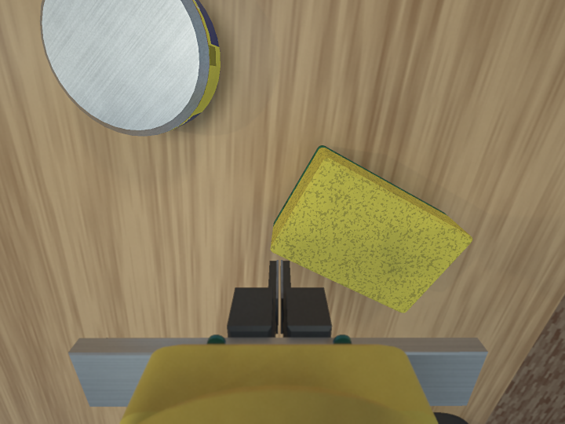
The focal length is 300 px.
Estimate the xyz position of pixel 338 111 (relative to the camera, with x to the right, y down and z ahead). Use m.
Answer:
(0.036, -0.064, 0.190)

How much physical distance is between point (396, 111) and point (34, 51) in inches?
8.89

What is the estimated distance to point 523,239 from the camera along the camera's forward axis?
0.224 metres

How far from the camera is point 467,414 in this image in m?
0.310

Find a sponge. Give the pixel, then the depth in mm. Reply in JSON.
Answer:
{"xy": [365, 232], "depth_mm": 182}

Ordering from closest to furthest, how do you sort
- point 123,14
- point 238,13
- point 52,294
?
point 123,14
point 238,13
point 52,294

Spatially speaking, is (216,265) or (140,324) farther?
(140,324)

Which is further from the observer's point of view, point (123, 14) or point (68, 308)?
point (68, 308)

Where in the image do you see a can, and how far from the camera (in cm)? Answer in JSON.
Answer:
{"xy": [133, 60], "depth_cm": 15.0}

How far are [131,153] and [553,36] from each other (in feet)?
0.880

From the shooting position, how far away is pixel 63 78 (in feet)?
0.506

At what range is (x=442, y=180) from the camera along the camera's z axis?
20.7cm

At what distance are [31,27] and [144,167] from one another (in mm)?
99

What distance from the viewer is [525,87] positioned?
182mm

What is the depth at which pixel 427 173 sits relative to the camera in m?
0.205

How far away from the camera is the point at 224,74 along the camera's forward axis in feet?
0.601

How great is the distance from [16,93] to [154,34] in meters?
0.119

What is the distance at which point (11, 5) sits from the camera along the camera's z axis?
0.171 m

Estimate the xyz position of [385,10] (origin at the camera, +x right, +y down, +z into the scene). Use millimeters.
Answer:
(58, -113, 167)
